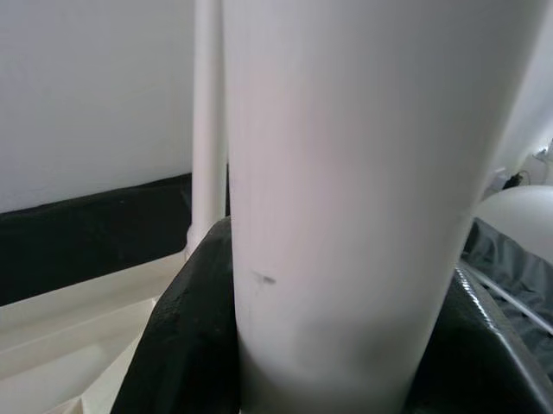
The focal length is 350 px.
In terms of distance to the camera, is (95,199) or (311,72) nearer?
(311,72)

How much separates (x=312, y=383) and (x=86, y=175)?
1.675 ft

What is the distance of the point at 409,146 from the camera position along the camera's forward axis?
0.160ft

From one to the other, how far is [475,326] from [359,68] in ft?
0.156

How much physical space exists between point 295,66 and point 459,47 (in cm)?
2.0

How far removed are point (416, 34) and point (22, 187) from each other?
1.728ft

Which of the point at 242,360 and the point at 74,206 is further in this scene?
the point at 74,206

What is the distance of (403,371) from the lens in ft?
0.191

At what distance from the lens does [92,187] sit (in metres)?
0.496

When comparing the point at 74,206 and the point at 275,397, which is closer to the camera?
the point at 275,397

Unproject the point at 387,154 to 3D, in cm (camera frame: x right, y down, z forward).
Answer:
(1.5, -0.7, 4.9)

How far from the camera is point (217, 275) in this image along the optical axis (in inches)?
2.55

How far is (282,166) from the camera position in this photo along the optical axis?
0.054 meters

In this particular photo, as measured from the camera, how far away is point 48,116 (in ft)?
1.399

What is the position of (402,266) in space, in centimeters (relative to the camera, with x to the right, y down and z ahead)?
(2.0, 1.0, 5.8)

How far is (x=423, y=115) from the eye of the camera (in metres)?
0.047

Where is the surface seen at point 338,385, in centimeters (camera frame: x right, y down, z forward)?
(0.9, 2.9, 5.6)

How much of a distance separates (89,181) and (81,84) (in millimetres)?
130

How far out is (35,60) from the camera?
0.397 m

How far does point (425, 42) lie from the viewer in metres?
0.043

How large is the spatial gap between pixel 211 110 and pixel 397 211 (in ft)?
0.923
